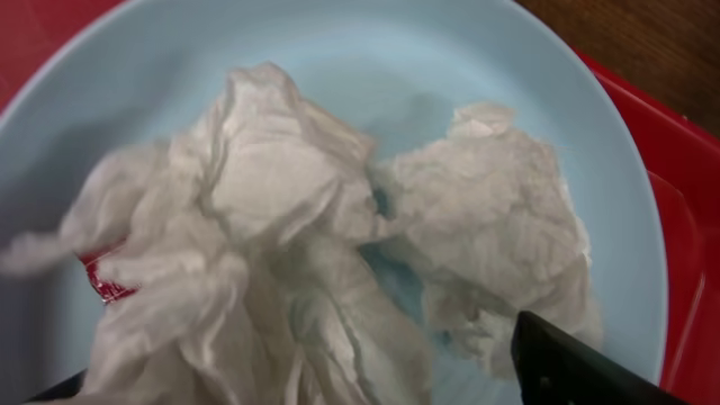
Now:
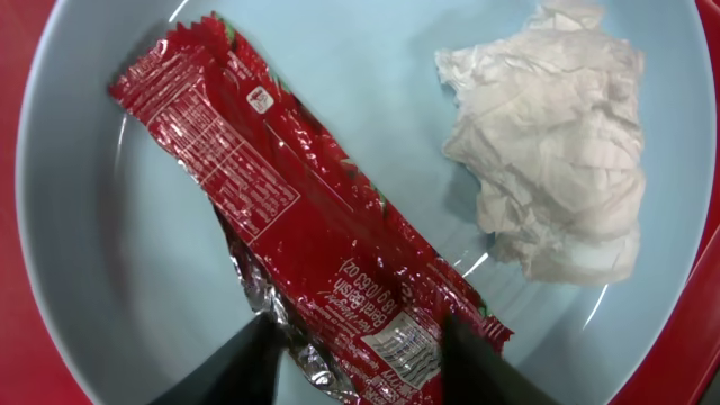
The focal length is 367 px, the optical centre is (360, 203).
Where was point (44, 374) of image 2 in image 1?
out of view
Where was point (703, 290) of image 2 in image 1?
[692, 375]
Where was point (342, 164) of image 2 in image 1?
hidden
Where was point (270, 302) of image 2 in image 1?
out of view
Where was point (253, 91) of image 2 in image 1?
moved
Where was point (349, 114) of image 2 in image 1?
hidden
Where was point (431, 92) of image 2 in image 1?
hidden
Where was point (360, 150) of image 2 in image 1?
hidden
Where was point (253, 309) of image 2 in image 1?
out of view
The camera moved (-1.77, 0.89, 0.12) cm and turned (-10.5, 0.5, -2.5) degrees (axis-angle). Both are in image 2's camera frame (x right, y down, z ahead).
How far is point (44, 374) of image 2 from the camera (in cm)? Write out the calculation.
In image 1: out of view, so can't triangulate
Estimated depth ≈ 9.9 cm
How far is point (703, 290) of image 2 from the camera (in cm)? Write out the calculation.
In image 1: (692, 375)
Lens distortion: small
With the camera's turn undone = (692, 375) rotated by (10.5, -0.5, 2.5) degrees = (658, 311)
Parallax in x = 658 - 703 = -45 px
Pixels from centre = 658 - 360 = 298 px
Depth = (focal length * move right - pixels from centre * move ahead) / parallax = (367 * (-1.77) - 298 * 0.12) / (-45) = (-649.59 - 35.76) / (-45) = -685.35 / (-45) = 15.2 cm
